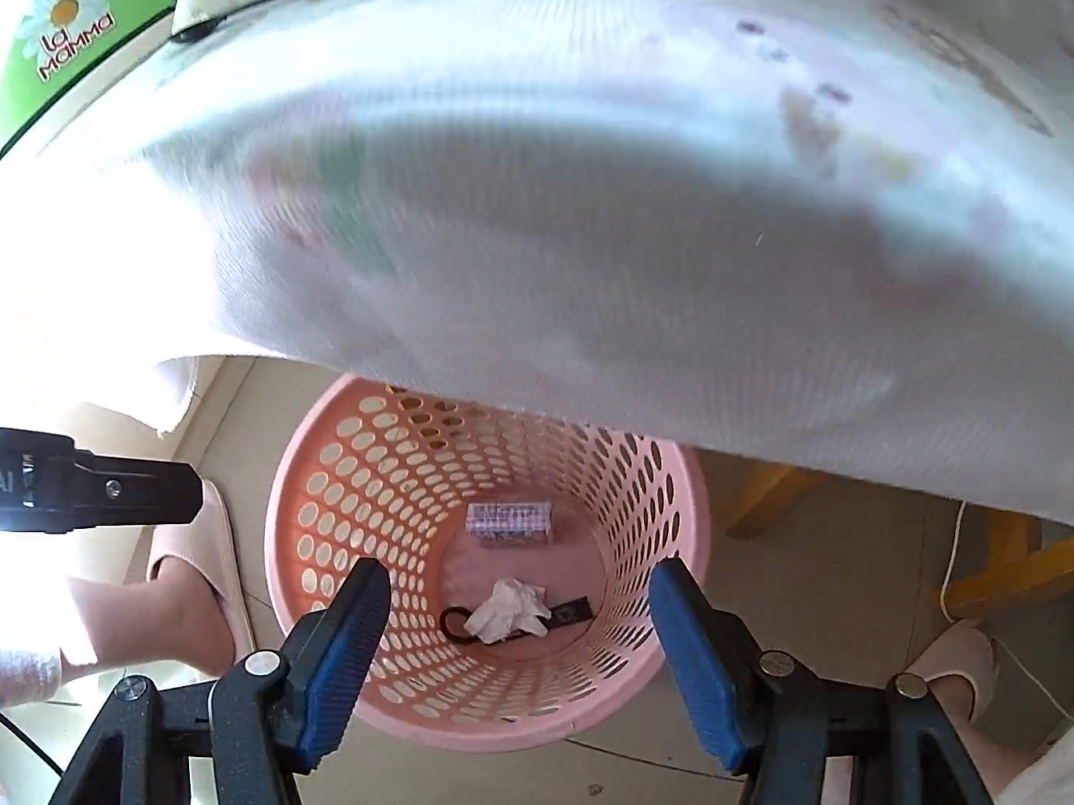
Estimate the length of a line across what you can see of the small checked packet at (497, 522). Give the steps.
Actual span ≈ 7.6 cm
Opposite edges: (465, 524), (551, 521)
Span in the image = √((551 - 465)² + (524 - 521)²) = 86 px
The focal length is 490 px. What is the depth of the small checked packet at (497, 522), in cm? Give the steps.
Depth = focal length × actual span / span in the image = 490 × 7.6 / 86 = 43.3 cm
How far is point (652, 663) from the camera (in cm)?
20.2
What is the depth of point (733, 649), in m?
0.08
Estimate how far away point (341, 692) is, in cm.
7.7
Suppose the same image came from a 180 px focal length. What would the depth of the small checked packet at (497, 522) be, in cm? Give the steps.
Depth = focal length × actual span / span in the image = 180 × 7.6 / 86 = 15.9 cm
